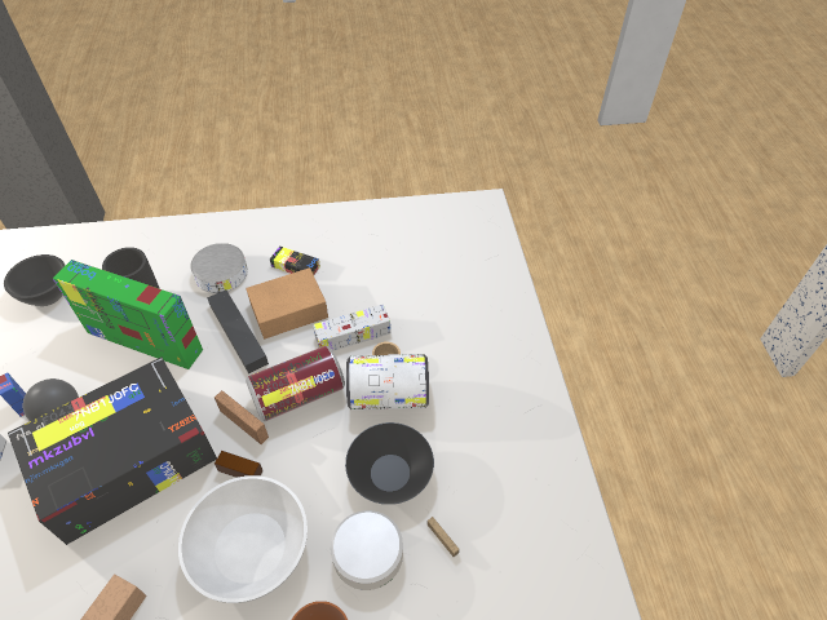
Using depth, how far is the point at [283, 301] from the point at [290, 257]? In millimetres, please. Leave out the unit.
112
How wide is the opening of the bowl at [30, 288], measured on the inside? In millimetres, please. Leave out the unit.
81
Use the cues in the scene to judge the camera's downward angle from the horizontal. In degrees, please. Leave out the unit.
51
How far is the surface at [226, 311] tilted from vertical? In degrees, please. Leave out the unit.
89
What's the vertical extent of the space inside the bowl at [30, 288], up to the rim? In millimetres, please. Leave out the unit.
38
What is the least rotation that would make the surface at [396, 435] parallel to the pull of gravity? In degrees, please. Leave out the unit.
43
